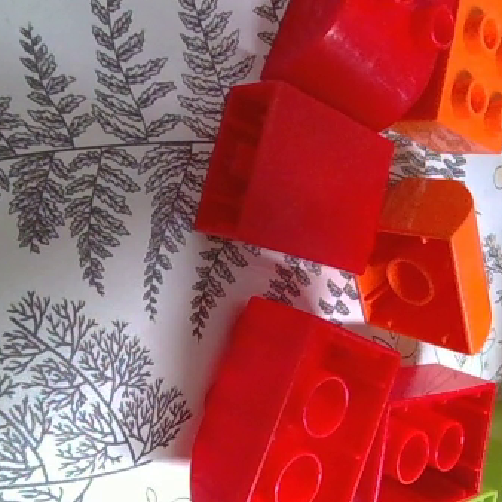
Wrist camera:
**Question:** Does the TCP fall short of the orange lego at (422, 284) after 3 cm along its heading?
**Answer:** yes

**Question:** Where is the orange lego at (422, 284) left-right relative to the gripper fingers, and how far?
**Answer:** right 4.2 cm

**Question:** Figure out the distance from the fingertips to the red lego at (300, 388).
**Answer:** 2.3 cm

